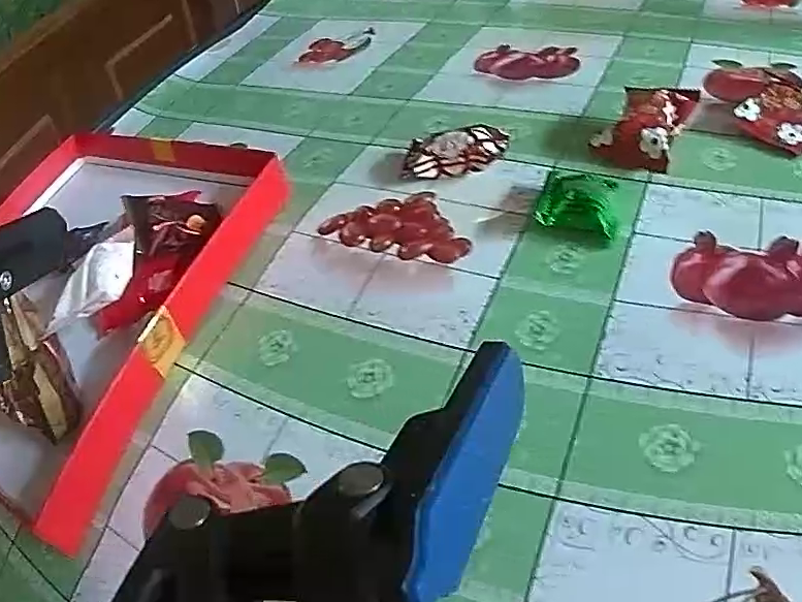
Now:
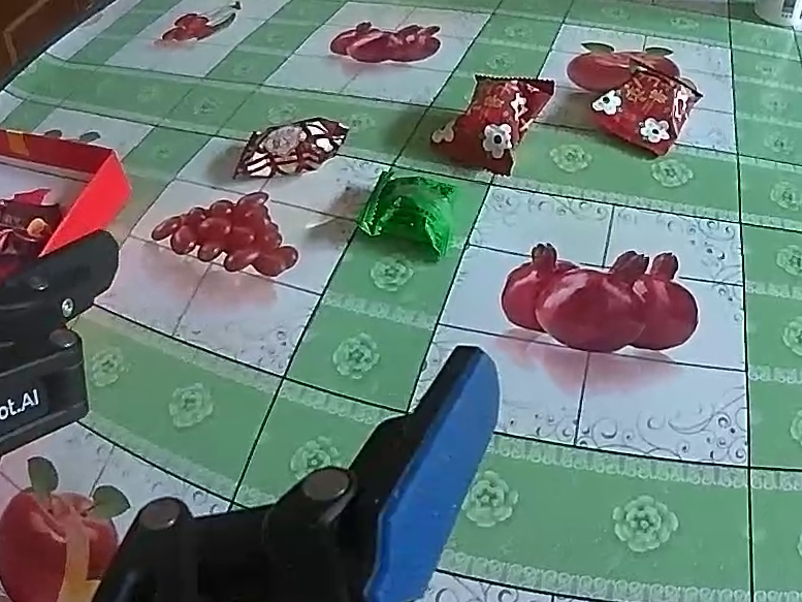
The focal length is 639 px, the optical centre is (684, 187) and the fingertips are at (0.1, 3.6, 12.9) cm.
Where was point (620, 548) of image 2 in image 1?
[793, 486]
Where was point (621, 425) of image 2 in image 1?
[787, 381]
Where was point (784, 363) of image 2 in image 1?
out of view
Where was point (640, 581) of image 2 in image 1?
out of view
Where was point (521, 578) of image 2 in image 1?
[705, 515]
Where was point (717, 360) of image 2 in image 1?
out of view
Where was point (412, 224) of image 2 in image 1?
[585, 214]
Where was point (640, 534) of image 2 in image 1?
out of view
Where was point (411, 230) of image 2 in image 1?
[584, 220]
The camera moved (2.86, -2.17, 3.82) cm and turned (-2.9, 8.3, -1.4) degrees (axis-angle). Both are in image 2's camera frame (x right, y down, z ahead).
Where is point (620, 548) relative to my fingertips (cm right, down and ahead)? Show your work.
In image 1: (793, 486)
Lens distortion: too large to triangulate
Depth ≈ 19.7 cm
Right of the camera ≈ -2.2 cm
Down from the camera ≈ 12.7 cm
Offset = (right, down, depth) − fingertips = (-2.2, 12.7, 19.7) − (0.1, 3.6, 12.9) = (-2.3, 9.1, 6.8) cm
Would closing now pinch that exact spot? no
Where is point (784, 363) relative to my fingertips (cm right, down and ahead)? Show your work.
In image 1: out of view, so can't triangulate
Depth ≈ 27.2 cm
Right of the camera ≈ 4.4 cm
Down from the camera ≈ 7.8 cm
Offset = (right, down, depth) − fingertips = (4.4, 7.8, 27.2) − (0.1, 3.6, 12.9) = (4.3, 4.2, 14.3) cm
Would closing now pinch that exact spot? no
